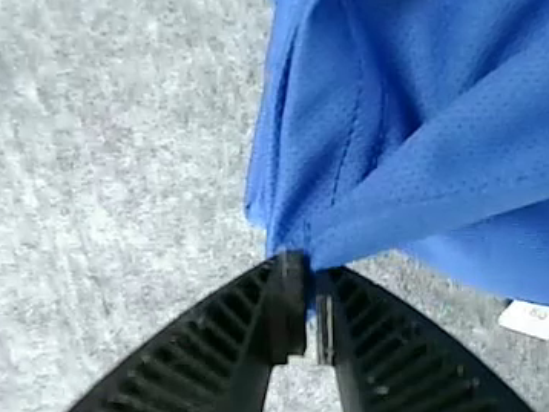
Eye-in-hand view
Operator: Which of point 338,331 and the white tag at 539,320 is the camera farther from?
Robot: The white tag at 539,320.
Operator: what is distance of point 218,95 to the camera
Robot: 15.8 cm.
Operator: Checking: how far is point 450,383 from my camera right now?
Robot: 9.4 cm.
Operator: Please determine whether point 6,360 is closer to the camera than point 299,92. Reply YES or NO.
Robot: NO.
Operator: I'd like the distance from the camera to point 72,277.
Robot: 18.4 cm.
